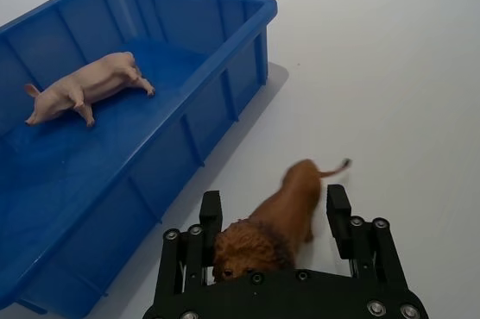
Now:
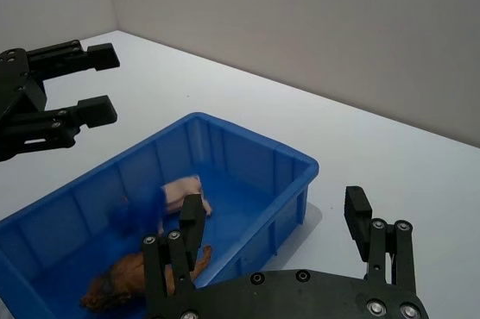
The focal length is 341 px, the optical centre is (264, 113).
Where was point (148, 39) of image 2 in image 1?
out of view
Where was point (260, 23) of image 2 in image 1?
out of view
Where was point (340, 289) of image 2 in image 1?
on the gripper
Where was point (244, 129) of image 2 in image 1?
out of view
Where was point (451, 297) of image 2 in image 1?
[445, 133]
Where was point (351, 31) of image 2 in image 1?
out of view
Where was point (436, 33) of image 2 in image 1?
out of view
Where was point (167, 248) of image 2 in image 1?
on the gripper
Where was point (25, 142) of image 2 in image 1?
out of view
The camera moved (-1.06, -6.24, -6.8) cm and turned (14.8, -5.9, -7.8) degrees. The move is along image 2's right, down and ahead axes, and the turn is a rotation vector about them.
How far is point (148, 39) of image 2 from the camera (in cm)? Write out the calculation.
Match in image 1: out of view, so can't triangulate
Depth: about 86.6 cm
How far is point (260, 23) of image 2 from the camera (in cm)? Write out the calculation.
Match in image 1: out of view, so can't triangulate
Depth: about 62.1 cm
